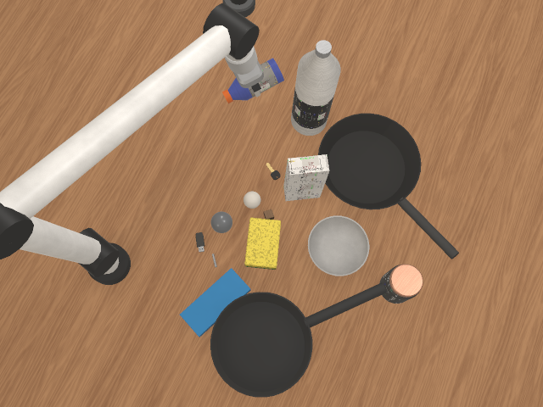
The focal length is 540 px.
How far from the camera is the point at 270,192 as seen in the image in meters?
1.27

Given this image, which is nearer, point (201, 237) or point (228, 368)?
point (228, 368)

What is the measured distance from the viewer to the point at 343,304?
1.07 metres

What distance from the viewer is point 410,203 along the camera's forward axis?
122.5cm

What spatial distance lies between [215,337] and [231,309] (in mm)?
66

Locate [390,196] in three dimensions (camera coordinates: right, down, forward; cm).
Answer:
(28.0, -1.7, 127.3)

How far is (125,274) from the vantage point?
3.912ft

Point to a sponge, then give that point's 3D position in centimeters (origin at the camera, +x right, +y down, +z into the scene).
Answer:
(262, 243), at (-2.0, 9.0, 121.0)

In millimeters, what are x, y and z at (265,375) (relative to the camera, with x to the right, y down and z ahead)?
(-11, 363, 1148)

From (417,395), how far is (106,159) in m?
0.88

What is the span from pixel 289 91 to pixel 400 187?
362 mm

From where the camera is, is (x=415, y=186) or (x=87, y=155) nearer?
(x=87, y=155)

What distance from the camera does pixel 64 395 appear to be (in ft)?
3.71

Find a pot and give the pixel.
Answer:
(270, 340)

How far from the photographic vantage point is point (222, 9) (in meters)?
0.94

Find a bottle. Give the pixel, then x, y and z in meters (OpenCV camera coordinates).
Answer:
(315,89), at (0.089, -0.232, 1.104)

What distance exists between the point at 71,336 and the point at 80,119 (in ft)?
1.68

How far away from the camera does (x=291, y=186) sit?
1171 millimetres

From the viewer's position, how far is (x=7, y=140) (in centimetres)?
129.5

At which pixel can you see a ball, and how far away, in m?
(221, 222), 1.199 m
